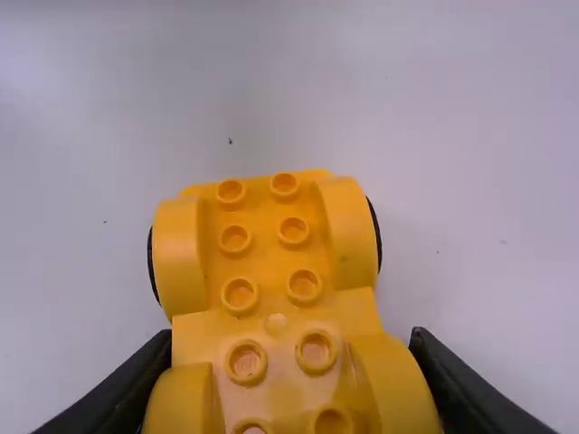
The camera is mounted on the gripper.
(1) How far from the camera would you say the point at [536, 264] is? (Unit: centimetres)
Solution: Looks like 11.8 cm.
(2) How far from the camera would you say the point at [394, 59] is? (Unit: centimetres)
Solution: Looks like 17.9 cm.
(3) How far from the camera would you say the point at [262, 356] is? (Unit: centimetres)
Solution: Looks like 7.5 cm.
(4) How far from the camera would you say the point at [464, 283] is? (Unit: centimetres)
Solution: Looks like 11.4 cm.
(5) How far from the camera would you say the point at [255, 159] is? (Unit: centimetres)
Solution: Looks like 14.3 cm.
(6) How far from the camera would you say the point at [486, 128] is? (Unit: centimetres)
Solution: Looks like 15.2 cm.
